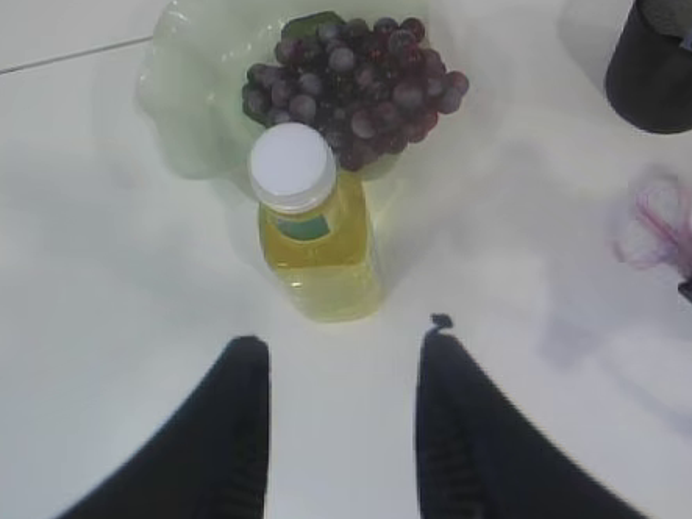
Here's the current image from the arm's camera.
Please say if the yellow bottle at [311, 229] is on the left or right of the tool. The lateral correction needed for the yellow bottle at [311, 229] is to the left.
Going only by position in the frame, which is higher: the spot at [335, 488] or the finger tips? In the frame, the finger tips appear higher than the spot at [335, 488].
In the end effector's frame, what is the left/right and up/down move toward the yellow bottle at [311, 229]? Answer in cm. The in-plane displacement from the gripper axis to the yellow bottle at [311, 229] amounts to 1.3 cm to the left and 8.5 cm down.
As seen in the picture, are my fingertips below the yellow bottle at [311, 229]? Yes.
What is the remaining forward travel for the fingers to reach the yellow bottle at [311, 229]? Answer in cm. Along the gripper's pointing direction, the yellow bottle at [311, 229] lies ahead of the fingertips by 26.0 cm.
